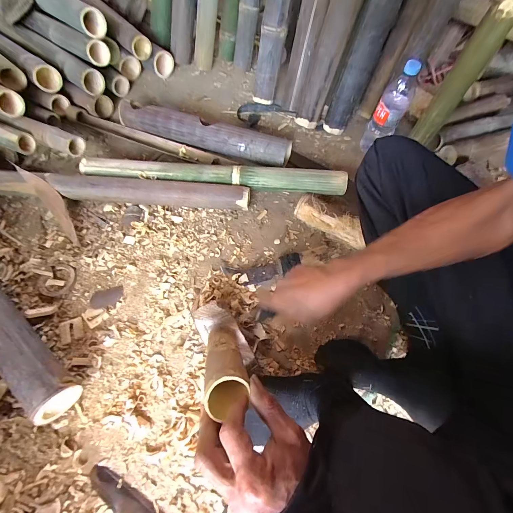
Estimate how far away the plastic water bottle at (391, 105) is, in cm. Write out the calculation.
Endpoints: (412, 58), (365, 152)
Physical span ~ 26.9 cm
Apparent span = sqrt((412 - 365)**2 + (152 - 58)**2) = 105 px
Focal length ~ 270 px
Distance from the camera = focal length * physical span / apparent span = 270 * 26.9 / 105 = 69.2 cm
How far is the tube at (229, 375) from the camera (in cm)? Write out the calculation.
Endpoints: (226, 326), (221, 423)
Physical span ~ 14.0 cm
Apparent span = sqrt((226 - 221)**2 + (423 - 326)**2) = 97 px
Distance from the camera = focal length * physical span / apparent span = 270 * 14.0 / 97 = 39.0 cm
